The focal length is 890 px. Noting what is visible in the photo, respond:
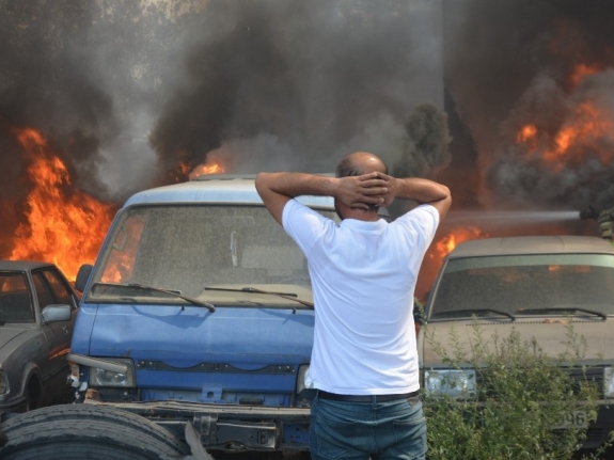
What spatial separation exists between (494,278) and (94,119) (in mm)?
18801

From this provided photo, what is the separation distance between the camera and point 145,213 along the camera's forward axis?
5.81 meters

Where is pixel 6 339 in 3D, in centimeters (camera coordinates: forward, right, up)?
(677, -226, -83)

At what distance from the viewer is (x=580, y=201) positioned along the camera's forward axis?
18717 mm

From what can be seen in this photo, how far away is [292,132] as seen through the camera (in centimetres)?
2510

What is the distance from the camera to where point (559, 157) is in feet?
65.5

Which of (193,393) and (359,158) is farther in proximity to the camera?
(193,393)

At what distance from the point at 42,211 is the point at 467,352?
1630cm

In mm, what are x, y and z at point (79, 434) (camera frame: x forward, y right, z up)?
(2811, -712, -642)

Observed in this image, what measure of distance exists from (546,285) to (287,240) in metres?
2.20

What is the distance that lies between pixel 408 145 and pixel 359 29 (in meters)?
5.07

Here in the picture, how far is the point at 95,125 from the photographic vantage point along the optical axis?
2377 cm

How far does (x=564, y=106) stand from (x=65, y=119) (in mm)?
12431

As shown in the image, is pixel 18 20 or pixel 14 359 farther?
pixel 18 20

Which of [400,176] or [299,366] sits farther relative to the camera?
[400,176]

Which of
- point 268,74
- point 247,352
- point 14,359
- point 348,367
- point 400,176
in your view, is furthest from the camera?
point 268,74

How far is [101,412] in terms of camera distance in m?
2.98

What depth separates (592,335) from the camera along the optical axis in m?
5.81

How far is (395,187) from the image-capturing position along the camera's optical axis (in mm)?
3258

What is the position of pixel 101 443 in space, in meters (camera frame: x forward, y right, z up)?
(2.81, -0.64, -0.67)

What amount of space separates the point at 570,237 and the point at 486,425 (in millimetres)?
3147

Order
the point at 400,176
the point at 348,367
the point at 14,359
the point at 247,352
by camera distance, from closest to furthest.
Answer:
the point at 348,367 < the point at 247,352 < the point at 14,359 < the point at 400,176

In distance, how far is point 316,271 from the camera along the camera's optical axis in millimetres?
3201
